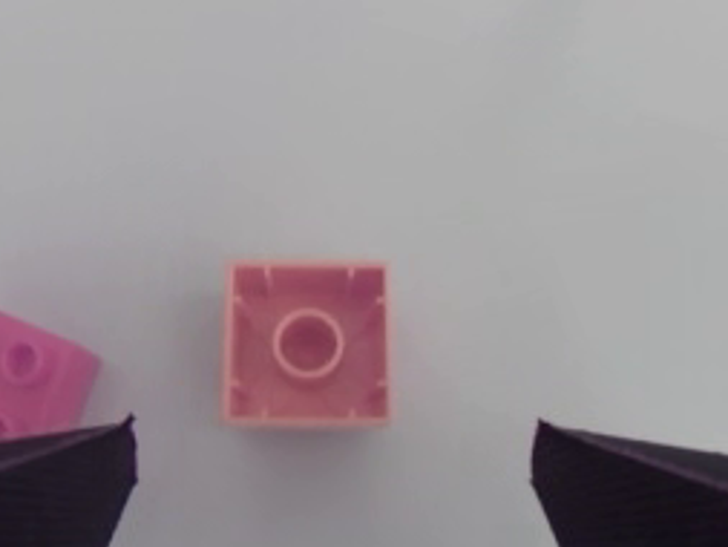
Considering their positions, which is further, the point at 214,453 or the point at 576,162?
the point at 576,162

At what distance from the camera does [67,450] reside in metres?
0.080

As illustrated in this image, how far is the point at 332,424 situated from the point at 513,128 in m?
0.091

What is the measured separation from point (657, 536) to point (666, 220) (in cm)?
11.1

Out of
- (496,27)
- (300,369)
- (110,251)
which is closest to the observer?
(300,369)

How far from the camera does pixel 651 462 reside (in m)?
0.072

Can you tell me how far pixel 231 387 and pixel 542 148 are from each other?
0.098 metres

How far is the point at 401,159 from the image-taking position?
0.157m

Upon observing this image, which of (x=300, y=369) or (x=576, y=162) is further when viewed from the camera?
(x=576, y=162)

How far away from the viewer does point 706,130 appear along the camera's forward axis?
169 millimetres

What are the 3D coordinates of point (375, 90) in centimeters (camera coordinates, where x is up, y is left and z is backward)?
(4.7, -0.3, -16.2)

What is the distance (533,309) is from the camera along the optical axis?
149 millimetres

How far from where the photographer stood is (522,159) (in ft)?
0.525

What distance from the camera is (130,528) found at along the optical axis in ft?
0.421

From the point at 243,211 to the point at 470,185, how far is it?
5.5 cm

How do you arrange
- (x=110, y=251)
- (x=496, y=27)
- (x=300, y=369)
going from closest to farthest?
(x=300, y=369)
(x=110, y=251)
(x=496, y=27)

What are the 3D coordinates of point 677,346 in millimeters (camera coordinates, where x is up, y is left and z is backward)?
(-18, -78, -149)

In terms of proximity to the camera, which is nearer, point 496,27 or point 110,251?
point 110,251

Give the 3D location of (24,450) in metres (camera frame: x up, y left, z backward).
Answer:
(-0.023, 0.043, -0.073)

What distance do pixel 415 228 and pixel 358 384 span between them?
0.148ft

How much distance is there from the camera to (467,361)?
0.474ft

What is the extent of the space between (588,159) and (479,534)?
0.097m

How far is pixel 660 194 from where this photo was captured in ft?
0.528
